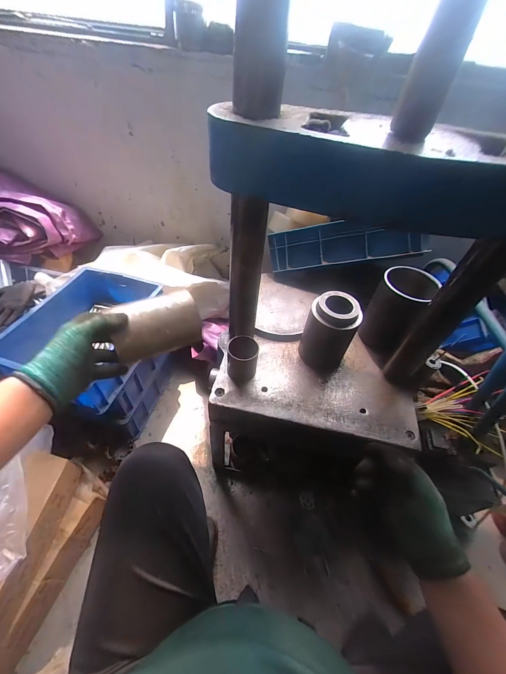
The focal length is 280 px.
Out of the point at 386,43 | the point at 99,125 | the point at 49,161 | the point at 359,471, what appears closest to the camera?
the point at 359,471

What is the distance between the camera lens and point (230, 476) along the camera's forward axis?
917 millimetres

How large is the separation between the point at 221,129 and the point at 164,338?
29.8 cm

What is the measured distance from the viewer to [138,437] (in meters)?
0.98

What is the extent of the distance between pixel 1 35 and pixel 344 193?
43.08 inches

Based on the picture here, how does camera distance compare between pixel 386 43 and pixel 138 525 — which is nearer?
pixel 138 525

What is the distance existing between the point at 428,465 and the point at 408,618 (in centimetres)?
36.0

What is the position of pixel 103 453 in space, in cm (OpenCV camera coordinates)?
(-47.5, 36.9, 89.7)

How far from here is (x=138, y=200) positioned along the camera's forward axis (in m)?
1.13

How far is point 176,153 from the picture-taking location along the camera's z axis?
3.192 feet

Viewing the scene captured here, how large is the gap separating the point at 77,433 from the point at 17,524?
12.79 inches

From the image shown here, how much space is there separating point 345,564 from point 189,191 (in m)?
1.30

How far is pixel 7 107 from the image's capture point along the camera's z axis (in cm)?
95.5

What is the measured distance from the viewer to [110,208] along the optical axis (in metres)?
1.17

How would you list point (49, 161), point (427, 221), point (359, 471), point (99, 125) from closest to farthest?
1. point (359, 471)
2. point (427, 221)
3. point (99, 125)
4. point (49, 161)

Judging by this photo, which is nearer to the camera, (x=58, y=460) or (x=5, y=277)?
(x=58, y=460)

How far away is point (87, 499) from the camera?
30.10 inches

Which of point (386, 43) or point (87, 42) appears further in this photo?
point (87, 42)

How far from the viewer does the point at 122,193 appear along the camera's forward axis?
1.12m

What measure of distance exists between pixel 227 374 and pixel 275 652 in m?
0.45

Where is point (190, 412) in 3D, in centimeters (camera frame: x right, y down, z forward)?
(-23.6, 28.4, 106.5)

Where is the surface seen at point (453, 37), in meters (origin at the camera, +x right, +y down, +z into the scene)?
(0.214, -0.321, 0.302)

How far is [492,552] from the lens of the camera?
2.533 feet
